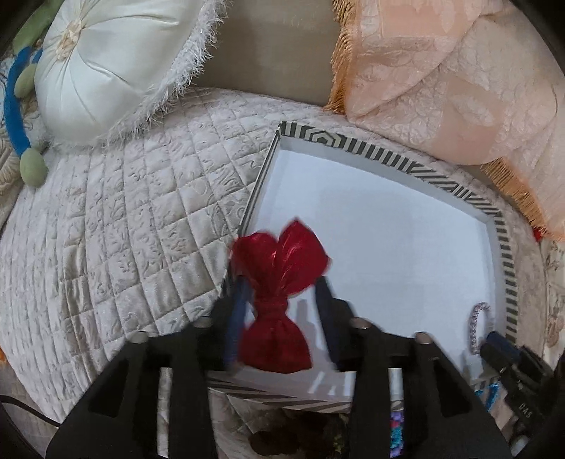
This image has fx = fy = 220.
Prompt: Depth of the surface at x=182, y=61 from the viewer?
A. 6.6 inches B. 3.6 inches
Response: A

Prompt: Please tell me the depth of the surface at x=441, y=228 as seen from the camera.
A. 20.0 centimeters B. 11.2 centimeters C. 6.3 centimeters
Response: A

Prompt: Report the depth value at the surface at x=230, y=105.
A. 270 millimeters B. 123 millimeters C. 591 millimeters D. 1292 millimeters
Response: A

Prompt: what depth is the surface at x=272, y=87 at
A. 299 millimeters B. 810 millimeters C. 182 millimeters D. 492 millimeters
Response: A

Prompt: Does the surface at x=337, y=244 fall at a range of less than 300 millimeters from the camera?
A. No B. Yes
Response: B

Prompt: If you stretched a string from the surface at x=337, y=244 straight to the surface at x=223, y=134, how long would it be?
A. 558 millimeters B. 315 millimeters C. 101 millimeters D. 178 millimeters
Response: D

